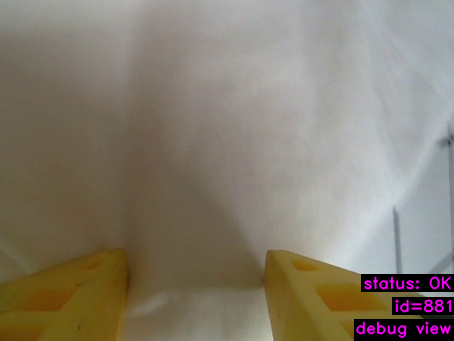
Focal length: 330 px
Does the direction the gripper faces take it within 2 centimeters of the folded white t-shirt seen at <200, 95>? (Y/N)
N.
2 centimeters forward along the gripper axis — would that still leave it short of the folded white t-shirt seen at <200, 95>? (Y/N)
Y.
